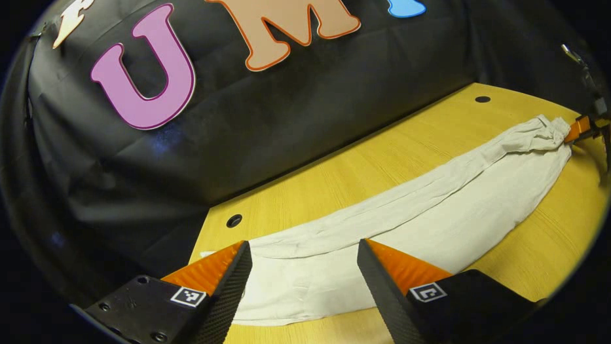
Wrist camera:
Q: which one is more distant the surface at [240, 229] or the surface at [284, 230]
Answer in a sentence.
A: The surface at [240, 229] is farther.
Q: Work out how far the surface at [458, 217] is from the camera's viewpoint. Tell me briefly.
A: Depth: 24.6 cm.
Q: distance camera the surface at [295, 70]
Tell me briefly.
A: Around 44.4 cm.
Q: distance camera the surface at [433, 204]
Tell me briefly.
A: 28.9 cm.
